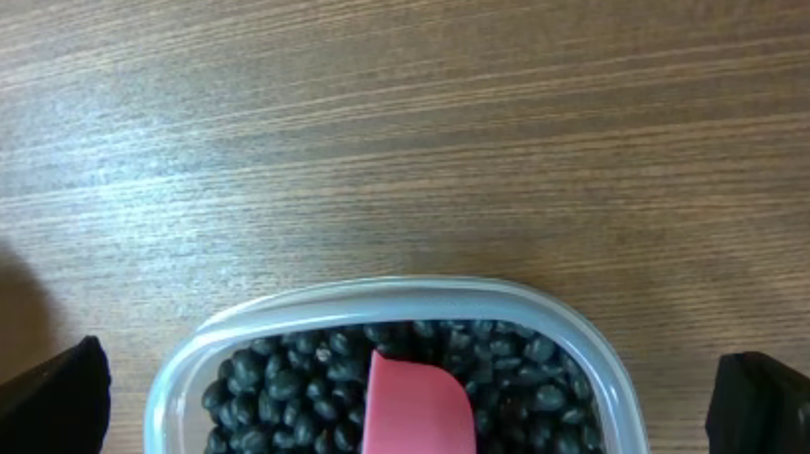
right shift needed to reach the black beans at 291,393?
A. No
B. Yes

A.

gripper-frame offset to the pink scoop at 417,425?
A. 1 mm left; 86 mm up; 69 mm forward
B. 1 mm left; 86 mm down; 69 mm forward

B.

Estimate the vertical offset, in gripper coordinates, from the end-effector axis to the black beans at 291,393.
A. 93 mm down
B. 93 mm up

A.

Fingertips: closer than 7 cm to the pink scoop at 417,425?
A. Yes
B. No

B.

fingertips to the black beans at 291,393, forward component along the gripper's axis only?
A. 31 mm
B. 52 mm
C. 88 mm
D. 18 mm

C.

